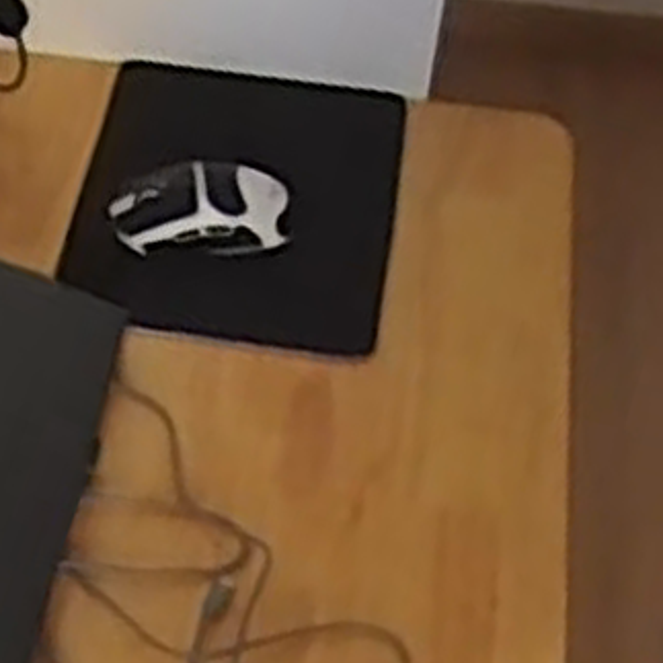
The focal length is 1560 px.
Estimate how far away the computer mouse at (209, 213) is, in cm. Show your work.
Edges: (107, 208), (290, 208)
Real span ~ 12.1 cm
Apparent span = 290 - 107 = 183 px
Distance = focal length * real span / apparent span = 1560 * 12.1 / 183 = 103.1 cm
